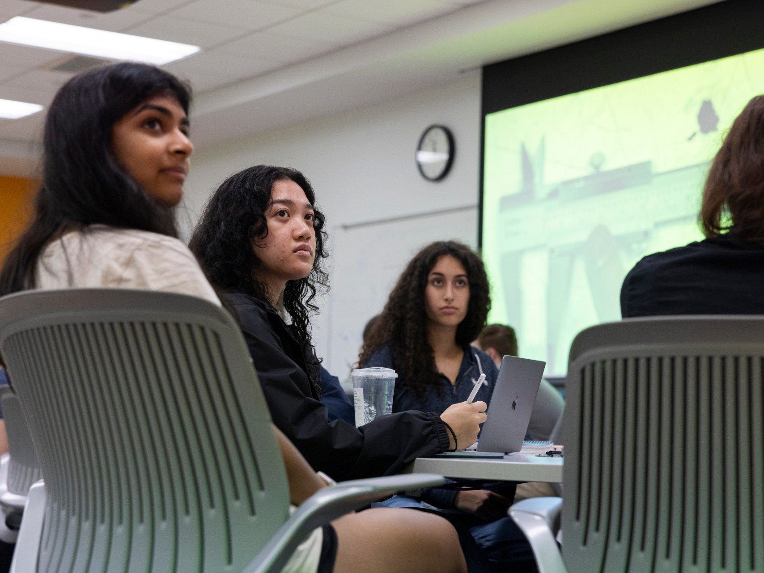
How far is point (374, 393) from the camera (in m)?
2.05
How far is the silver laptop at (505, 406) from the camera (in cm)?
188.4
